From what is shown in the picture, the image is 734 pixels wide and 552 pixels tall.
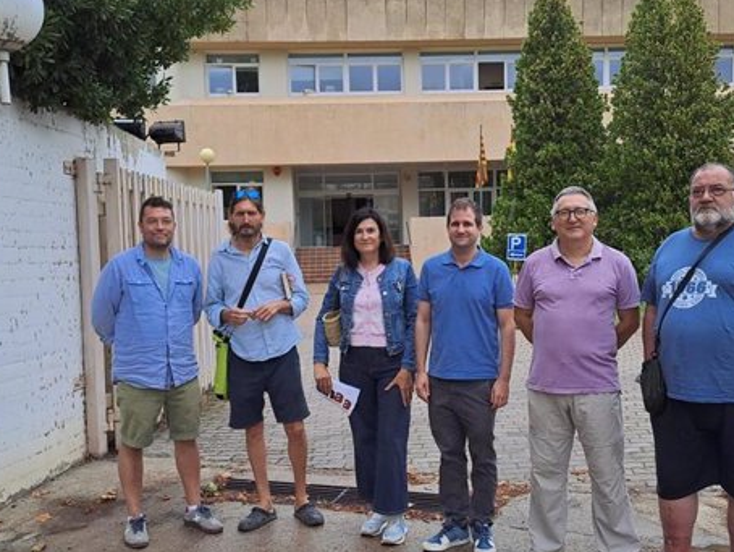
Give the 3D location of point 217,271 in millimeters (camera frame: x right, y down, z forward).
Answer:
(-818, -25, 4813)

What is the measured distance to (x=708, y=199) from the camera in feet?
11.9

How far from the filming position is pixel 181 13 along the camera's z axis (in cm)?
751

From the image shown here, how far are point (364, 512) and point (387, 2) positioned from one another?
2239cm

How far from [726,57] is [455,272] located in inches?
1006

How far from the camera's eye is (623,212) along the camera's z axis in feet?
56.7

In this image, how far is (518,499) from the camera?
5312 mm

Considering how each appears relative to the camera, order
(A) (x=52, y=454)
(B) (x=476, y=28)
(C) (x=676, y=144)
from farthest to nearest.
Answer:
1. (B) (x=476, y=28)
2. (C) (x=676, y=144)
3. (A) (x=52, y=454)

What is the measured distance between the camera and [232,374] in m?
4.80

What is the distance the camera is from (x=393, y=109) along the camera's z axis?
997 inches

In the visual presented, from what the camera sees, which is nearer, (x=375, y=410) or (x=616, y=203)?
(x=375, y=410)

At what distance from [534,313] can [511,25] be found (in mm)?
23006

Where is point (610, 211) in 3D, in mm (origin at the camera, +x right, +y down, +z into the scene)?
(4874, -1292, 17527)

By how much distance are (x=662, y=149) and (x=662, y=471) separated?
14088 millimetres

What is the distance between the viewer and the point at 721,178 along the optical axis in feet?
12.0

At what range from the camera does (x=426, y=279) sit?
4408 millimetres

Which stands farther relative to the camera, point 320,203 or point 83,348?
point 320,203

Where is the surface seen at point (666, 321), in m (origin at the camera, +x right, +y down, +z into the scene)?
(1.28, 0.19, 3.72)

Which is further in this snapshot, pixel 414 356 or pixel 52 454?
pixel 52 454

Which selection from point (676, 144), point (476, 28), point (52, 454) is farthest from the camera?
point (476, 28)

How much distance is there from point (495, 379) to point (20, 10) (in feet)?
10.4

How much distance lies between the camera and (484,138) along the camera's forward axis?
25.3 m

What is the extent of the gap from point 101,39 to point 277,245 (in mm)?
2447
